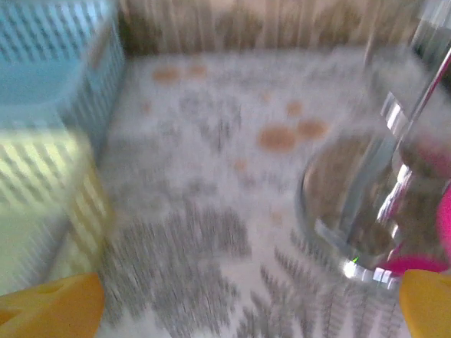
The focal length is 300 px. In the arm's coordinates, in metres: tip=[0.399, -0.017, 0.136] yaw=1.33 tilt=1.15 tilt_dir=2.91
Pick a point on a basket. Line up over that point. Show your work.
Basket: pixel (62, 57)
Spot straight below the gripper: below the image
Offset right in the image ~ -0.241 m
Offset up in the image ~ 0.335 m
Image right, in the arm's axes = (cos(yaw), sin(yaw)) = (cos(1.33), sin(1.33)) = (0.238, 0.971)
Image up, in the arm's axes = (-sin(yaw), cos(yaw)) = (-0.971, 0.238)
Move = offset right * image right + offset up * image up = -0.241 * (0.238, 0.971) + 0.335 * (-0.971, 0.238) = (-0.383, -0.154) m
New position = tip + move = (0.399, -0.017) + (-0.383, -0.154) = (0.016, -0.171) m
Length of the move = sqrt((-0.383)**2 + (-0.154)**2) = 0.413 m
Lined up already (within 0.02 m)? 0.413 >= 0.02, so no
